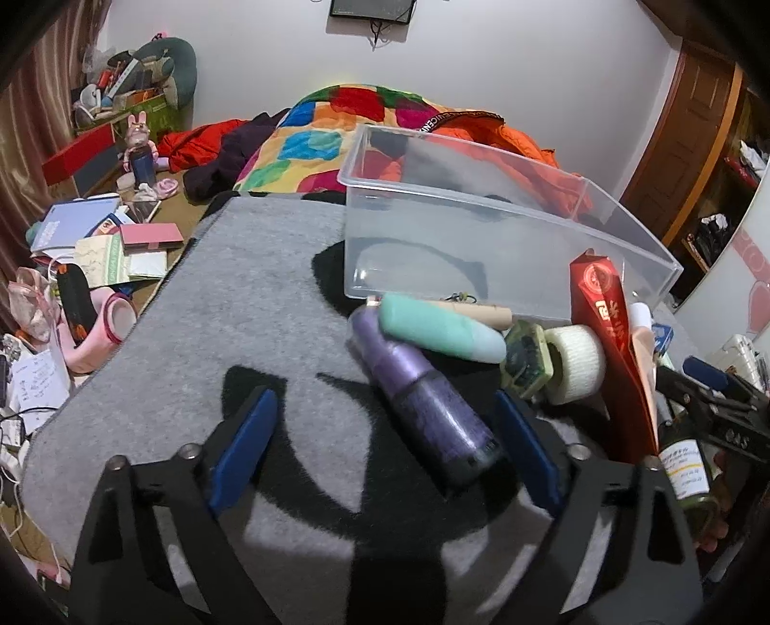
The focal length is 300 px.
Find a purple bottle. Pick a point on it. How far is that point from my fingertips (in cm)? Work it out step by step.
Where the fingertips would meet: at (384, 387), depth ≈ 13.1 cm
Purple bottle: at (424, 399), depth ≈ 10.6 cm
Ahead = object depth − fingertip depth = 10.6 − 13.1 = -2.5 cm
Right of the fingertips ≈ 1.5 cm
Down from the fingertips ≈ -0.1 cm
Total distance = √(ahead² + right² + down²) = √((-2.5)² + 1.5² + (-0.1)²) = 2.9 cm
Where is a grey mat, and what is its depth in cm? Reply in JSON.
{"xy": [241, 313], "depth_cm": 14.8}
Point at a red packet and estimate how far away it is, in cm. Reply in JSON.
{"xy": [611, 337], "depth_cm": 11.1}
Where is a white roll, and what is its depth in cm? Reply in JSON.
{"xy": [578, 361], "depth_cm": 11.5}
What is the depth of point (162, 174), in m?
0.744
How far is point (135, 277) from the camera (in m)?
0.426
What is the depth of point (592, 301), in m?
0.123
